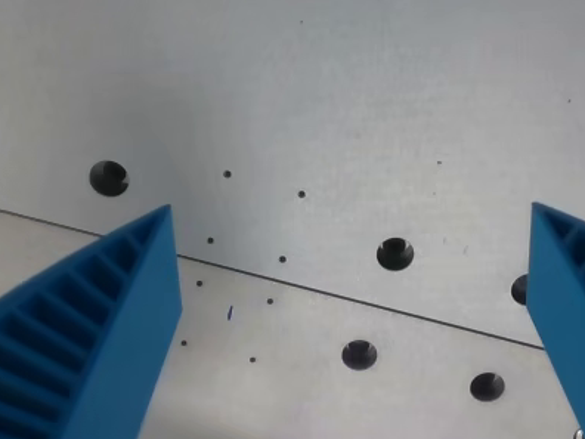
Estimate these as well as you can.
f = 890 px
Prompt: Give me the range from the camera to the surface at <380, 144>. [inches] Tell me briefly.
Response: From the viewpoint of this photo, the surface at <380, 144> is 16.1 inches away.

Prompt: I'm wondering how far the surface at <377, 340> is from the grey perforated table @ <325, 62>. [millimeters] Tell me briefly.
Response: As the crow flies, the grey perforated table @ <325, 62> to the surface at <377, 340> is 147 millimeters.

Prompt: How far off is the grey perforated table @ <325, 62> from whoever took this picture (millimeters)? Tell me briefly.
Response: From the lens, the grey perforated table @ <325, 62> is about 395 millimeters away.

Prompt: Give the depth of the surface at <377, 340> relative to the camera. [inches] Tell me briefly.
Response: Along the camera's viewing axis, the surface at <377, 340> is 17.9 inches out.

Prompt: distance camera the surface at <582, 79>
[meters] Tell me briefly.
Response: The surface at <582, 79> is at a depth of 0.390 meters.

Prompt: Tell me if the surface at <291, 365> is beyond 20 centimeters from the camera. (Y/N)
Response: Y.

